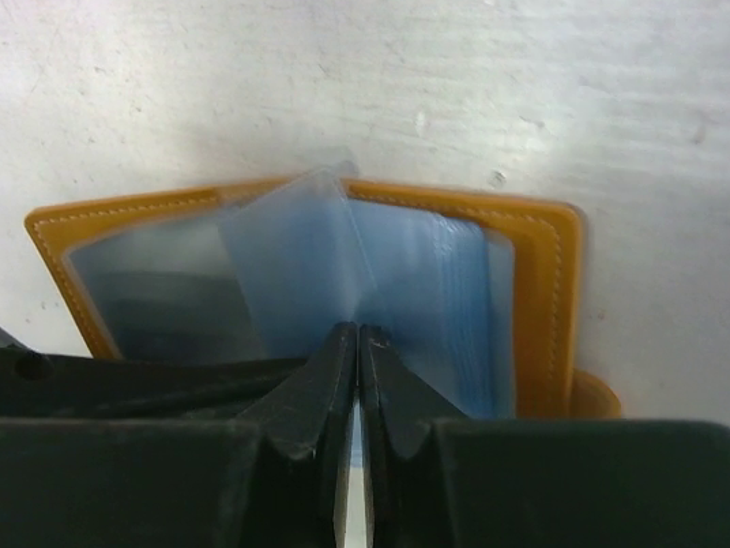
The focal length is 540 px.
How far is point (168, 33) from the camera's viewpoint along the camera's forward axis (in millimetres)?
157

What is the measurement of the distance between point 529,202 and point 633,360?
0.134 ft

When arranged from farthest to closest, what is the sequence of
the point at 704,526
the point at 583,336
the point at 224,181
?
the point at 224,181 → the point at 583,336 → the point at 704,526

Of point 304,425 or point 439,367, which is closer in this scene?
point 304,425

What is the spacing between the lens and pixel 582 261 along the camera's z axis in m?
0.111

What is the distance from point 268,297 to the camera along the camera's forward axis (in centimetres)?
16.2

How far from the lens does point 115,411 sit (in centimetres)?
12.6

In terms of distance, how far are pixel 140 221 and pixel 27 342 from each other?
1.042 ft

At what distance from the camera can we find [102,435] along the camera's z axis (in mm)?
33

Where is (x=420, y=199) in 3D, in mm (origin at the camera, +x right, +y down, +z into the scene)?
(13, -18, 127)

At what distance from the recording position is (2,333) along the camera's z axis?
1.459 feet

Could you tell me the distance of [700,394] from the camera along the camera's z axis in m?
0.108

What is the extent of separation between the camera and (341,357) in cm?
11.5

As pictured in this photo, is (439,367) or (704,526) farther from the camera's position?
(439,367)

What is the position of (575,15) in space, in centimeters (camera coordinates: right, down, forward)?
(3.7, -4.5, 9.2)

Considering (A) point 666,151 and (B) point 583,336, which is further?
(B) point 583,336

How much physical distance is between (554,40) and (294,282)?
9.2 cm

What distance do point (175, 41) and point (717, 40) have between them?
138 mm

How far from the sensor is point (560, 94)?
0.325 ft

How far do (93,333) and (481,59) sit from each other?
13.8cm

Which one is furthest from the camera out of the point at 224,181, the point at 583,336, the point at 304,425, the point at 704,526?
the point at 224,181

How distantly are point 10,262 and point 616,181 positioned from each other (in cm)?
36.9

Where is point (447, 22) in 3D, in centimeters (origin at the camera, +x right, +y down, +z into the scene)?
(1.6, -5.0, 10.6)
